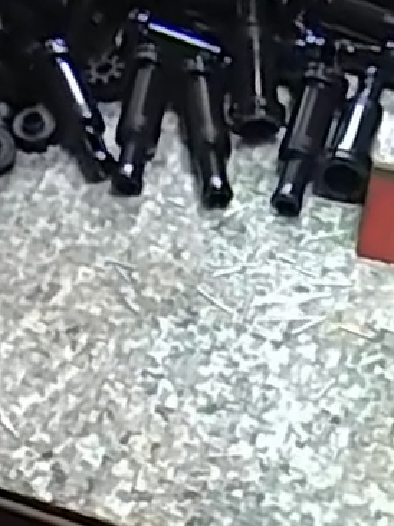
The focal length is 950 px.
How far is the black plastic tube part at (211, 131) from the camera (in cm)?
40.0
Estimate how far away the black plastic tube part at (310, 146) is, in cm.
39.7
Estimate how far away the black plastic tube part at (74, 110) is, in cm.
40.8
